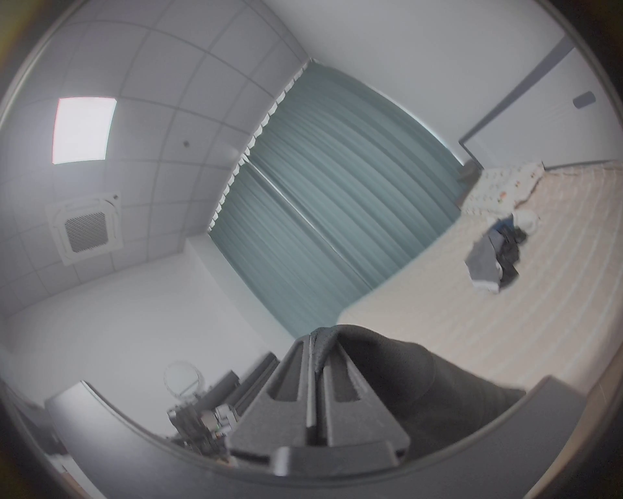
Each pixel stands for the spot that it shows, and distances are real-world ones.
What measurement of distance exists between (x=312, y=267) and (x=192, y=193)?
2.057 metres

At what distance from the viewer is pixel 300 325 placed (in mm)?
2567

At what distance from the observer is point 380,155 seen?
1.585m

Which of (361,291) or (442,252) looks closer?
(442,252)

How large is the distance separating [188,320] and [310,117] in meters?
3.328

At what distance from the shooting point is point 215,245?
9.703 feet

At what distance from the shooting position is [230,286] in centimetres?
264.7

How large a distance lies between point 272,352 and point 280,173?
102.57 inches

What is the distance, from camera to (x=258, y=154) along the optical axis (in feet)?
7.098

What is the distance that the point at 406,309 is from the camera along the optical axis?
902mm

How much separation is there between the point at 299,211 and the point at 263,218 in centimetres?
60.0

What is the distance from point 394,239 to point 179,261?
11.411ft

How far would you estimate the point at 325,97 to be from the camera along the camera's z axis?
161.2cm

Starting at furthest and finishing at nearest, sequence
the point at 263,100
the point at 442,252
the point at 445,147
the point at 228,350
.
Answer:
the point at 228,350
the point at 263,100
the point at 445,147
the point at 442,252

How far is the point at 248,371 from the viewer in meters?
2.143

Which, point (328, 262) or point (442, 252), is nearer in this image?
point (442, 252)

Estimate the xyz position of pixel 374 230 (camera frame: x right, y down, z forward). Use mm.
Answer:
(713, -215, 1810)

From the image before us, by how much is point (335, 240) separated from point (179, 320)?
2579 millimetres

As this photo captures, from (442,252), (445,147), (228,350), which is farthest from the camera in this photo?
(228,350)

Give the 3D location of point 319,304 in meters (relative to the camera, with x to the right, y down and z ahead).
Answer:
(0.117, 0.778, 2.330)

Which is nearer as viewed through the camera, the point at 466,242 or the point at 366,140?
the point at 466,242

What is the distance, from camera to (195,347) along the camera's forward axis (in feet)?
6.353

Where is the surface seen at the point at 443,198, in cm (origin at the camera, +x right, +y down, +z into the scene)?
(138.1, -52.7, 143.1)
